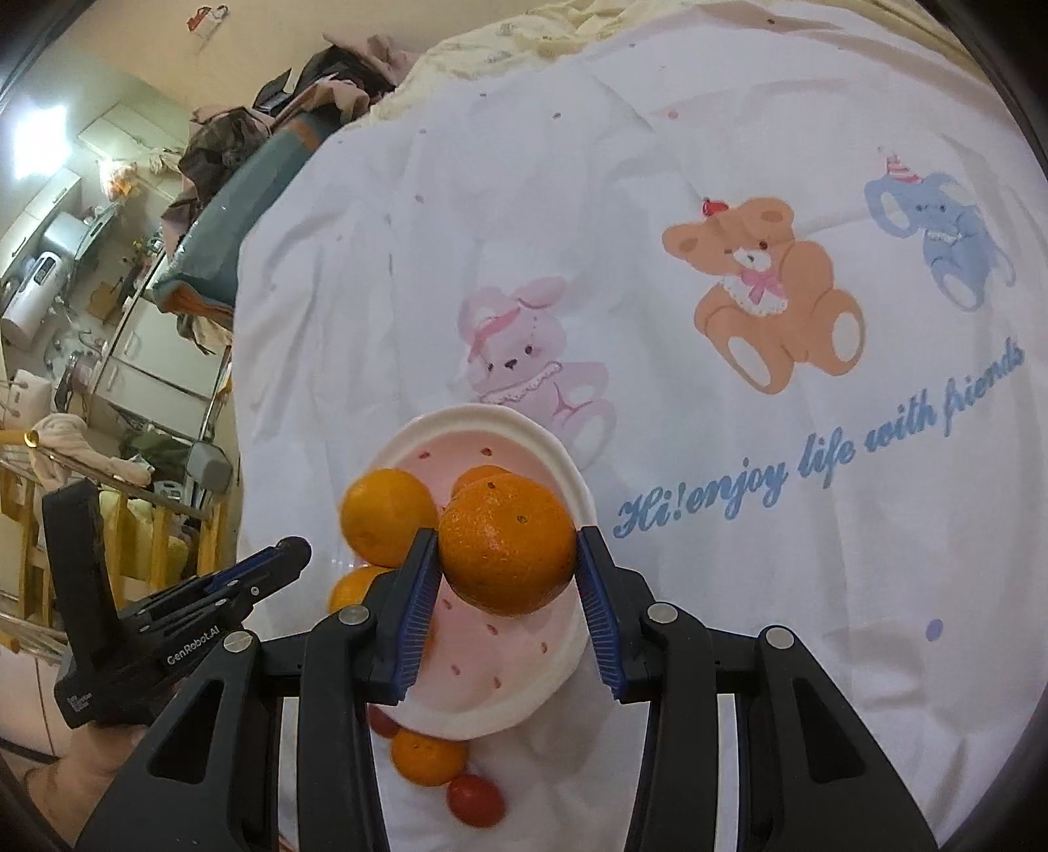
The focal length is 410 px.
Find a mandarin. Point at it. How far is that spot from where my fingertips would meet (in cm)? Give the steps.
Where the fingertips would meet: pixel (512, 547), depth ~ 12.9 cm
Mandarin: pixel (507, 544), depth ~ 10.7 cm
Forward = object depth - fingertip depth = 10.7 - 12.9 = -2.2 cm
Right of the fingertips ~ -0.1 cm
Down from the fingertips ~ -0.7 cm
Straight-line distance = sqrt(forward**2 + right**2 + down**2) = sqrt((-2.2)**2 + (-0.1)**2 + (-0.7)**2) = 2.3 cm
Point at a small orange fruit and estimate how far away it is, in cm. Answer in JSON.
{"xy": [429, 757], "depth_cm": 17.1}
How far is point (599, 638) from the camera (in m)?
0.086
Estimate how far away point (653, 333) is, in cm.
20.8
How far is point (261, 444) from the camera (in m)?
0.344
